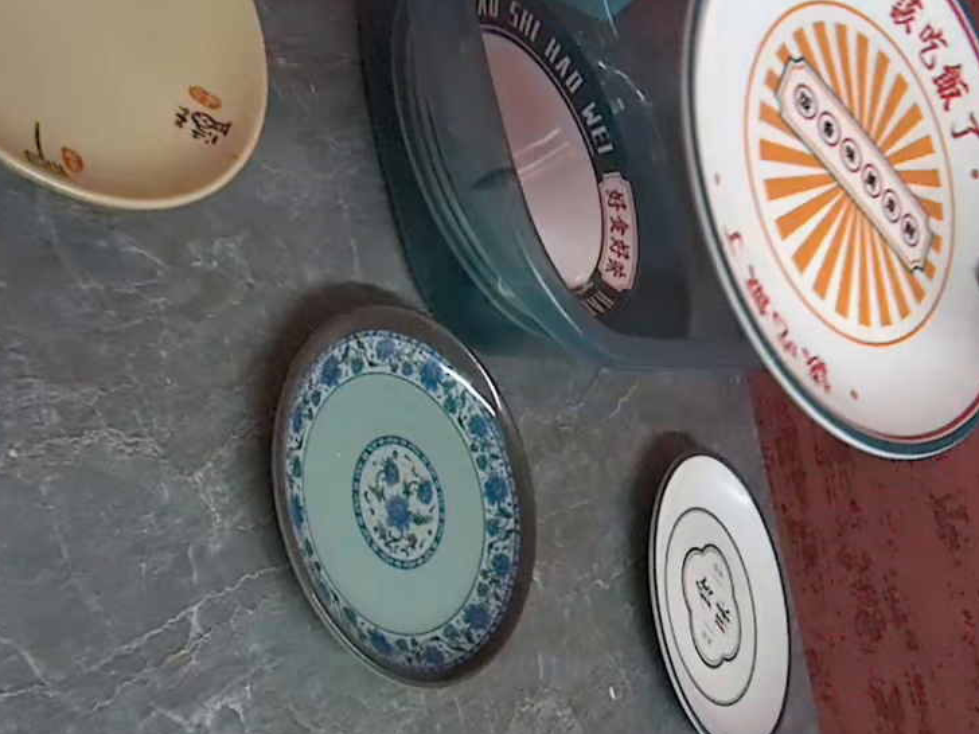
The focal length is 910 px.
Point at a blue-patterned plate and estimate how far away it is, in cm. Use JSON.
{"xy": [398, 469], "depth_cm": 39.5}
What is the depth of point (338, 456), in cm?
36.8
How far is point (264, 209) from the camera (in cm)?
37.1
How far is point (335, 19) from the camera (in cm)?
43.1
